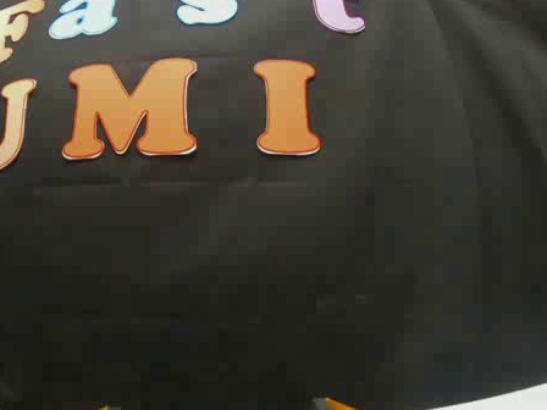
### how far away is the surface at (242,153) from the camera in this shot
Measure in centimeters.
113.6 cm

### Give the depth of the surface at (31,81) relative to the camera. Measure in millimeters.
1139 mm

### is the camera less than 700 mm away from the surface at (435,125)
no

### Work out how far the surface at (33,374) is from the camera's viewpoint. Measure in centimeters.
104.9 cm

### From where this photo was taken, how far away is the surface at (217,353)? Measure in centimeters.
108.3 cm

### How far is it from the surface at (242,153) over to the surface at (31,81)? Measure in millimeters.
827 mm

